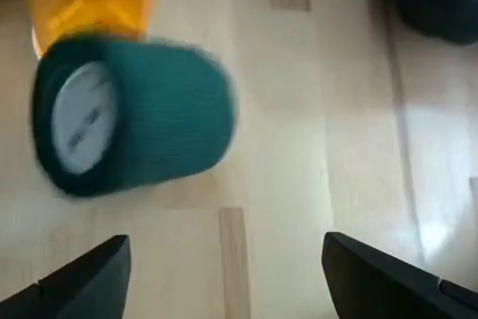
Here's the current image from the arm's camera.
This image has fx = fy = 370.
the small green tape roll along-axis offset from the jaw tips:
1.3 cm
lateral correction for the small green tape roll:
left
